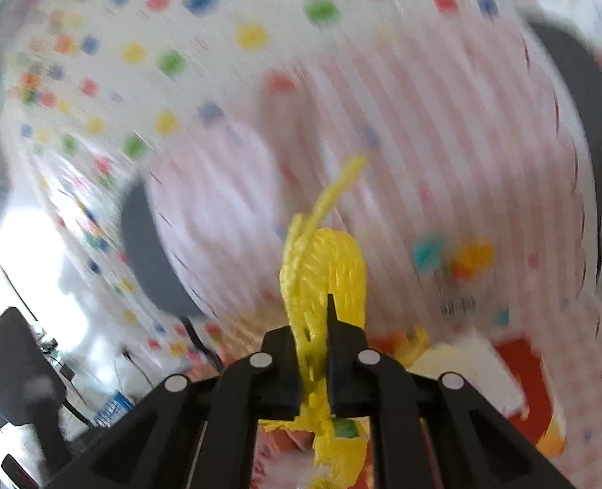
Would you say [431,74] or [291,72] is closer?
[431,74]

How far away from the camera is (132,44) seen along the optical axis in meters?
0.337

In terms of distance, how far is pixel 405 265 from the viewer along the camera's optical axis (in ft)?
0.898

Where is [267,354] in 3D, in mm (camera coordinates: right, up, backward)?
(-11, -35, -80)

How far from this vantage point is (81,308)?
104.9 centimetres

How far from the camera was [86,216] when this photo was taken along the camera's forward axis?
0.539 meters

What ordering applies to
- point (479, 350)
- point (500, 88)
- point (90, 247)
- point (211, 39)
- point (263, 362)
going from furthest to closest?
point (90, 247), point (211, 39), point (479, 350), point (500, 88), point (263, 362)

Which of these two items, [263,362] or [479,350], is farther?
[479,350]

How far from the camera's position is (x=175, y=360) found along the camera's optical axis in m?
0.786

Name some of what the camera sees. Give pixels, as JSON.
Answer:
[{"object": "yellow foam net", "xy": [324, 280]}]

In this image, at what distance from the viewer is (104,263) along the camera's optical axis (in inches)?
23.96

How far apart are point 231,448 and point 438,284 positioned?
0.916ft

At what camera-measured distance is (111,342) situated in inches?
32.57

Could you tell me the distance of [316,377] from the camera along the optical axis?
9.2 centimetres

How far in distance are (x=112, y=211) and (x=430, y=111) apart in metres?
0.647

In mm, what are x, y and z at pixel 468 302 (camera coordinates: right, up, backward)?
(192, -67, -263)

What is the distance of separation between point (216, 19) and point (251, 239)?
0.384m

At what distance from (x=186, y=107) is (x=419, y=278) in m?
0.455
